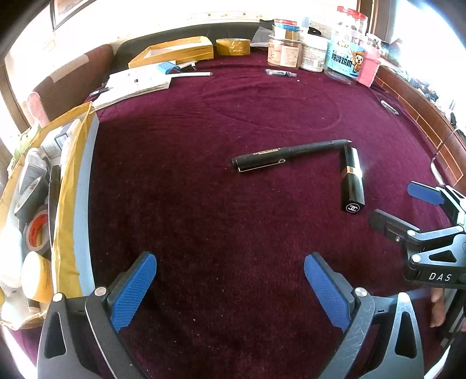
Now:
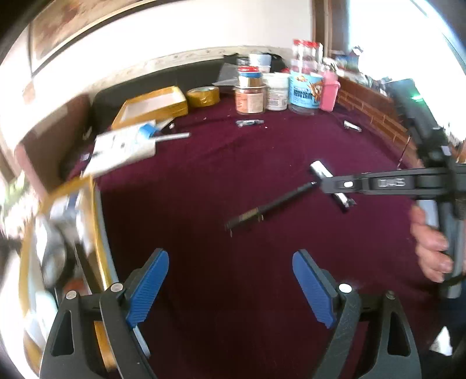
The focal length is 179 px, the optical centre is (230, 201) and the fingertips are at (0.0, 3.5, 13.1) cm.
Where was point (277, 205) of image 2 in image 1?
[303, 152]
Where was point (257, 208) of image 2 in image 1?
[278, 150]
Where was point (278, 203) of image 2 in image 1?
[305, 150]
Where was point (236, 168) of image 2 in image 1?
[258, 107]
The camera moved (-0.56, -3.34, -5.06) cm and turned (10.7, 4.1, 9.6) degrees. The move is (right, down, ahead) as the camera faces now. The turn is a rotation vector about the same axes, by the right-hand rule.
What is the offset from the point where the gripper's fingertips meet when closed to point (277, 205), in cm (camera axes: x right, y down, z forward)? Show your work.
In image 1: (303, 152)
Lens distortion: too large to triangulate
Depth by eye ≈ 22.3 cm
Right of the camera = (x - centre x) · depth / focal length = (277 - 230) · 22.3 / 179 = 5.9 cm
Down from the camera = (y - centre y) · depth / focal length = (205 - 201) · 22.3 / 179 = 0.5 cm
Offset = (right, down, depth) - fingertips = (5.9, 0.5, 22.3) - (0.0, 3.5, 13.1) = (5.9, -3.0, 9.2) cm
Between the fingers? no
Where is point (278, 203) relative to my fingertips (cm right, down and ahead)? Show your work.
In image 1: (305, 150)
Lens distortion: too large to triangulate
Depth by eye ≈ 22.3 cm
Right of the camera ≈ 6.2 cm
Down from the camera ≈ 0.2 cm
Offset = (right, down, depth) - fingertips = (6.2, 0.2, 22.3) - (0.0, 3.5, 13.1) = (6.2, -3.3, 9.2) cm
Between the fingers? no
